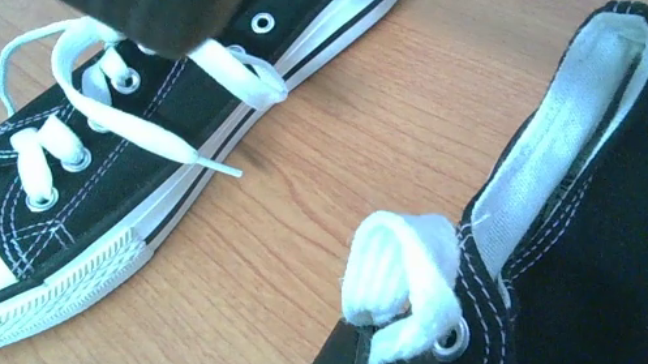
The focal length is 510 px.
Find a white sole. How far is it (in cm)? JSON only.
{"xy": [116, 255], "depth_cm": 17.9}
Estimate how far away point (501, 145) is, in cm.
19.1
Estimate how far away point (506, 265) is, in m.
0.125
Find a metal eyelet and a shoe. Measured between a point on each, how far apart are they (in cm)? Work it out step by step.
Metal eyelet: pixel (33, 205), depth: about 16.9 cm
Shoe: pixel (71, 195), depth: about 17.3 cm
Offset across the image: about 1.1 cm
Depth offset = 17.3 - 16.9 = 0.4 cm
Straight-line distance = sqrt(offset across the image^2 + depth offset^2) = sqrt(1.1^2 + 0.4^2) = 1.2 cm
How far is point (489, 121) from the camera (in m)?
0.197
